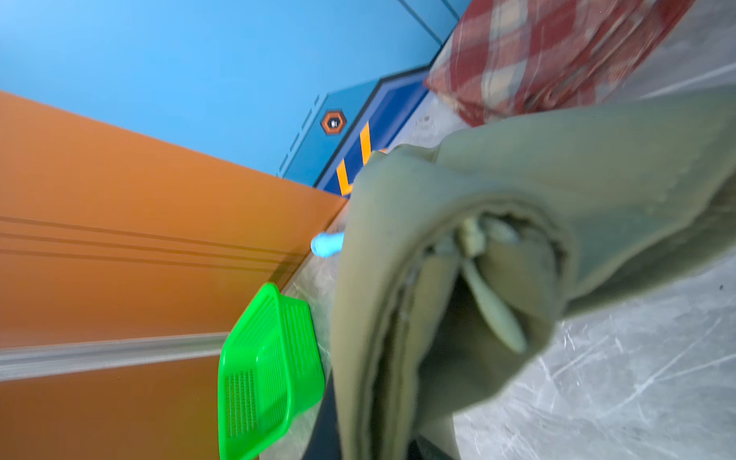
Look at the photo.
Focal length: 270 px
Is the spot at x=496, y=66 farther from the camera than the spot at x=125, y=228, or is it the other way around?
spot at x=125, y=228
Which is farther out, the spot at x=157, y=60 or the spot at x=403, y=8?
spot at x=403, y=8
Could you estimate how far the spot at x=318, y=25 is from the camera, in cm? Leave out the unit.
34.5
Checking: how far is the spot at x=582, y=40 from my camera right now, in cm? Leave out the unit.
23.6
Tell me the distance from the viewpoint to the spot at x=412, y=132. In cm, please. Leave out the unit.
46.4
